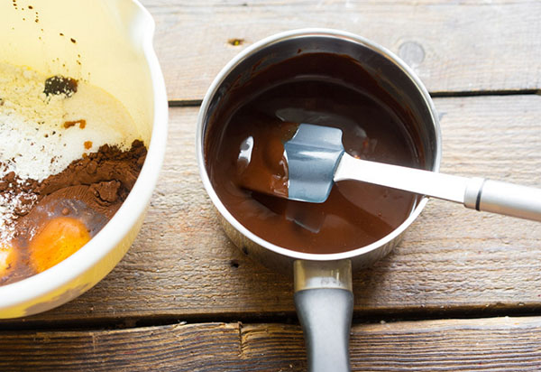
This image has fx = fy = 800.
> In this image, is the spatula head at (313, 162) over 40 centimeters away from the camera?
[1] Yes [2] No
1
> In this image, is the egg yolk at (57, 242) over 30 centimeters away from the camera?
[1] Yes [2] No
1
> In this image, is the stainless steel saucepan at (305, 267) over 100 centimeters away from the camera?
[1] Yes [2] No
2
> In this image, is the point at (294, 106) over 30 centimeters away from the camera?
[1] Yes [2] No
1
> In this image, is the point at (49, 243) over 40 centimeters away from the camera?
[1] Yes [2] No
1
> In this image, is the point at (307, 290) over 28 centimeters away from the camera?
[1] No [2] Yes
2
